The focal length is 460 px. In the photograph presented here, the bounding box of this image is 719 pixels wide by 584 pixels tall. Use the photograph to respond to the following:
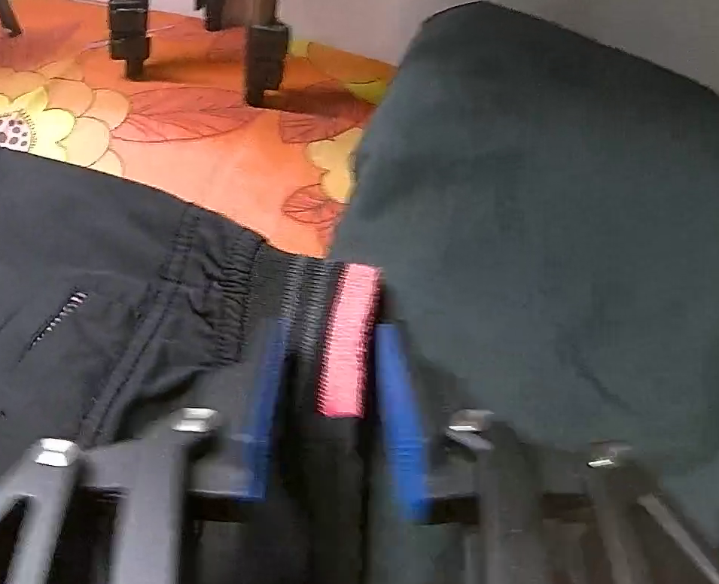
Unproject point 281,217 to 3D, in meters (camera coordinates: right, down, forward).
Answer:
(-0.034, -0.033, 0.203)

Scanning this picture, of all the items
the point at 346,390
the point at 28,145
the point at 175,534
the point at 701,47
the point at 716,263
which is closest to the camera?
the point at 175,534

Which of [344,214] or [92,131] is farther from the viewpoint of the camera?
[92,131]

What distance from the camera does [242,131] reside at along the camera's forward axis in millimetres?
227

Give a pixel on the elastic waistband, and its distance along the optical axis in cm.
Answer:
(297, 296), 13.6 cm

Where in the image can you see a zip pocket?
(56,319)

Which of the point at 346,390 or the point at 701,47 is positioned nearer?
the point at 346,390

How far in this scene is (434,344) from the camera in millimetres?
132

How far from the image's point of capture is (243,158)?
0.710 feet

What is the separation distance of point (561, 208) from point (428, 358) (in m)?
0.079

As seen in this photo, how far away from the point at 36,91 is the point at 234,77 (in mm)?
124

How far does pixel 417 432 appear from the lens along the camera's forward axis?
8.5 centimetres

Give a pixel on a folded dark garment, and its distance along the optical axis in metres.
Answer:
[568, 251], 0.151 metres

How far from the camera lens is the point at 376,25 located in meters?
0.275

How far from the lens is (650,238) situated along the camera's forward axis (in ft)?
0.506

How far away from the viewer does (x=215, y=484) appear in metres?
0.069

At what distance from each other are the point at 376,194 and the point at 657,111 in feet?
0.518

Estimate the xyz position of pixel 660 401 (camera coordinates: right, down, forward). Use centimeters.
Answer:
(9.8, 3.9, 12.6)

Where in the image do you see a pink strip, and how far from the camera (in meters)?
(349, 334), 0.127 meters

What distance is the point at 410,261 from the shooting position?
146mm

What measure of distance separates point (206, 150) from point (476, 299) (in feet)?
0.496
